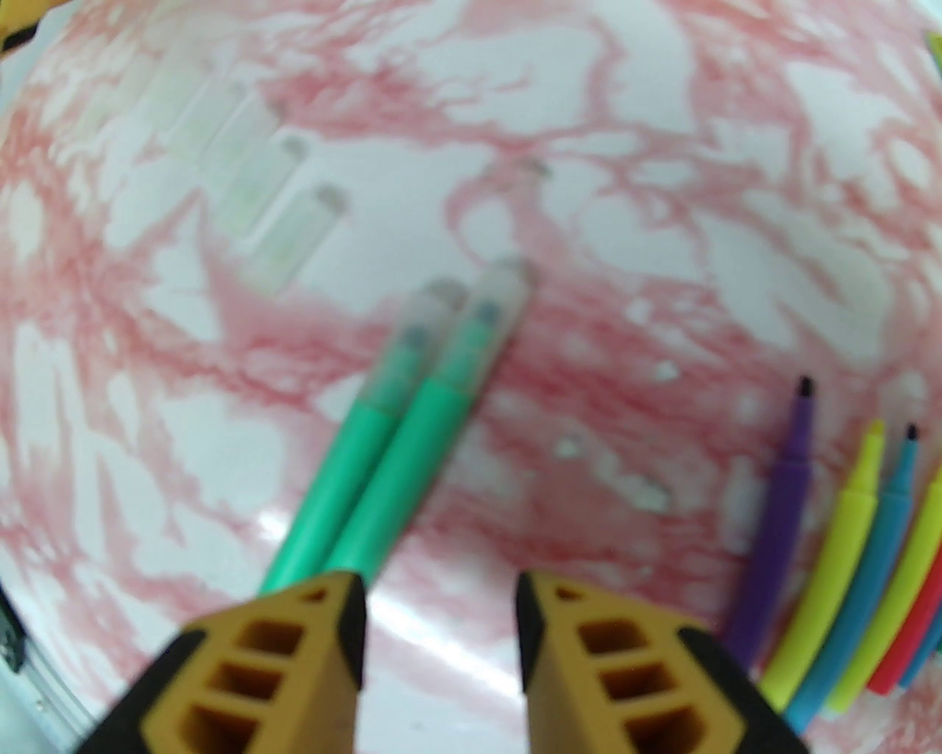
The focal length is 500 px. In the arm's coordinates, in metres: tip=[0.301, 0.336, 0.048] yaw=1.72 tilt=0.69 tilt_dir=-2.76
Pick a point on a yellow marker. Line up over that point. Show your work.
Yellow marker: pixel (803, 648)
Spot straight below the gripper: (480, 553)
Offset right in the picture ~ 0.109 m
Offset up in the picture ~ -0.044 m
Picture right, in the arm's axes = (cos(yaw), sin(yaw)) = (cos(1.72), sin(1.72)) = (-0.149, 0.989)
Picture up, in the arm's axes = (-sin(yaw), cos(yaw)) = (-0.989, -0.149)
Move = offset right * picture right + offset up * picture up = 0.109 * (-0.149, 0.989) + (-0.044) * (-0.989, -0.149) = (0.027, 0.114) m
New position = tip + move = (0.301, 0.336) + (0.027, 0.114) = (0.328, 0.450) m
Length of the move = sqrt(0.027**2 + 0.114**2) = 0.117 m
Lined up before the move (within 0.02 m)? 0.117 >= 0.02, so no
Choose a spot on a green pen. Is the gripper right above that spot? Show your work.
Green pen: pixel (380, 404)
Spot straight below the gripper: (480, 553)
Offset right in the picture ~ -0.026 m
Offset up in the picture ~ 0.044 m
Picture right, in the arm's axes = (cos(yaw), sin(yaw)) = (cos(1.72), sin(1.72)) = (-0.149, 0.989)
Picture up, in the arm's axes = (-sin(yaw), cos(yaw)) = (-0.989, -0.149)
Move = offset right * picture right + offset up * picture up = -0.026 * (-0.149, 0.989) + 0.044 * (-0.989, -0.149) = (-0.040, -0.032) m
New position = tip + move = (0.301, 0.336) + (-0.040, -0.032) = (0.261, 0.304) m
Length of the move = sqrt((-0.040)**2 + (-0.032)**2) = 0.051 m
Lined up (within 0.02 m)? 0.051 >= 0.02, so no
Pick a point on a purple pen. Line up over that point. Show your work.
Purple pen: pixel (773, 548)
Spot straight below the gripper: (480, 553)
Offset right in the picture ~ 0.090 m
Offset up in the picture ~ -0.004 m
Picture right, in the arm's axes = (cos(yaw), sin(yaw)) = (cos(1.72), sin(1.72)) = (-0.149, 0.989)
Picture up, in the arm's axes = (-sin(yaw), cos(yaw)) = (-0.989, -0.149)
Move = offset right * picture right + offset up * picture up = 0.090 * (-0.149, 0.989) + (-0.004) * (-0.989, -0.149) = (-0.009, 0.090) m
New position = tip + move = (0.301, 0.336) + (-0.009, 0.090) = (0.292, 0.426) m
Length of the move = sqrt((-0.009)**2 + 0.090**2) = 0.090 m
Lined up before the move (within 0.02 m)? 0.090 >= 0.02, so no
